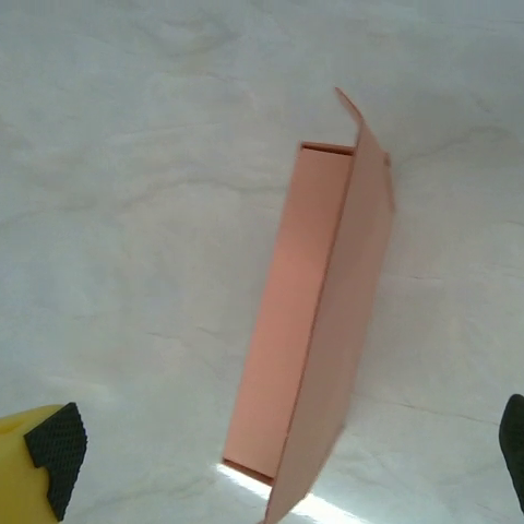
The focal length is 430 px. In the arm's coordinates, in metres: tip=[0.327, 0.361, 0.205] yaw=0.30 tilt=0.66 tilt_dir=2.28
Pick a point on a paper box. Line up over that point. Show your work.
Paper box: at (313, 329)
Spot straight below the gripper: (379, 357)
Gap right in the image ≈ -0.012 m
Gap up in the image ≈ 0.020 m
Image right, in the arm's axes = (cos(yaw), sin(yaw)) = (cos(0.30), sin(0.30)) = (0.955, 0.296)
Image up, in the arm's axes = (-sin(yaw), cos(yaw)) = (-0.296, 0.955)
Move = gap right × image right + gap up × image up = -0.012 × (0.955, 0.296) + 0.020 × (-0.296, 0.955) = (-0.017, 0.016) m
New position = tip + move = (0.327, 0.361) + (-0.017, 0.016) = (0.310, 0.377) m
Distance to move = √((-0.017)² + 0.016²) = 0.023 m
Lined up to begin with (within 0.02 m)? 0.023 ≥ 0.02, so no
